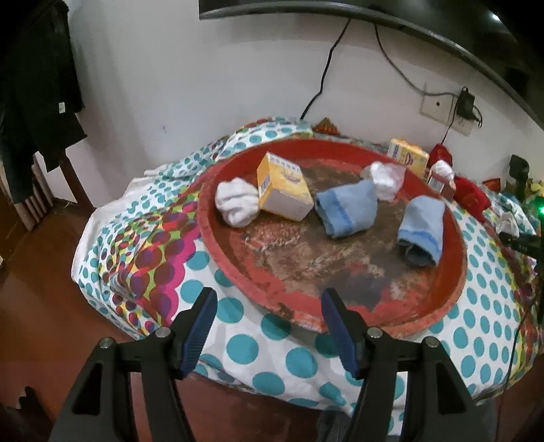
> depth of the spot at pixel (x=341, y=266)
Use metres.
It's roughly 0.192 metres from the lens.
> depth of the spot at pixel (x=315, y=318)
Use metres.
It's roughly 0.118 metres from the lens.
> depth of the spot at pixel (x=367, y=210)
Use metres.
It's roughly 0.202 metres from the lens.
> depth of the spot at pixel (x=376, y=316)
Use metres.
It's roughly 0.153 metres from the lens.
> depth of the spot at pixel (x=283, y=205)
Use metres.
It's roughly 0.213 metres from the lens.
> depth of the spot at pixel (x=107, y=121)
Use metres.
It's roughly 0.571 metres from the lens.
